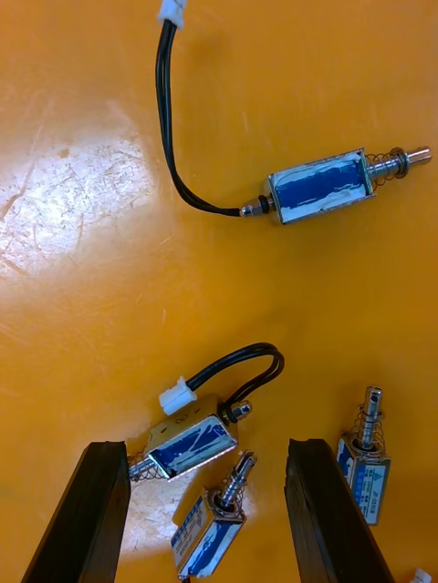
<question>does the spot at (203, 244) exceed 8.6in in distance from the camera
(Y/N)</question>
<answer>N</answer>
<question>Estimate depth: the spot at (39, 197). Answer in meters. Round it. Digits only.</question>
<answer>0.12</answer>
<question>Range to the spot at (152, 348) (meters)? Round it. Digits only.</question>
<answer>0.13</answer>
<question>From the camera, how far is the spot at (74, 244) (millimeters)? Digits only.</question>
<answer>120</answer>
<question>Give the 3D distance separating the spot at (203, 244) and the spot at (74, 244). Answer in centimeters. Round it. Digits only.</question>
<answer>4</answer>
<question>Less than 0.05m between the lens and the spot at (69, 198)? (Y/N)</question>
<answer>N</answer>
